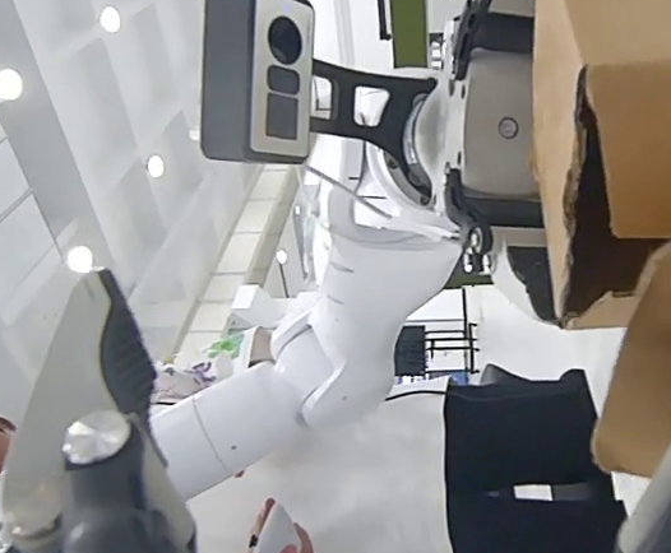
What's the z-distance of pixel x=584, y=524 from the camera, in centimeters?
Pixel x=584, y=524 sits about 79.7 centimeters away.
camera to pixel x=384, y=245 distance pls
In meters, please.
0.413 meters, roughly.
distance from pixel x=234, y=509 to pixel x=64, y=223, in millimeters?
approx 5712 millimeters
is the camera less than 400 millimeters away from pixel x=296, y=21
Yes
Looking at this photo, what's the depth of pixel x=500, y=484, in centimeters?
Depth: 86.0 centimeters.
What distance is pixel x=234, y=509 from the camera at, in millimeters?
Estimated at 876 millimeters.
